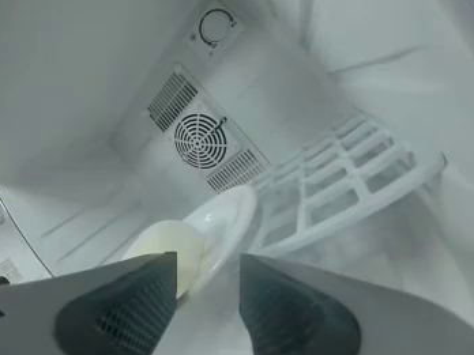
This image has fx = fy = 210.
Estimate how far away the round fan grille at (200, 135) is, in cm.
30.5
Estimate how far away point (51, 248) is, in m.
0.22
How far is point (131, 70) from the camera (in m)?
0.26
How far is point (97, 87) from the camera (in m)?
0.24
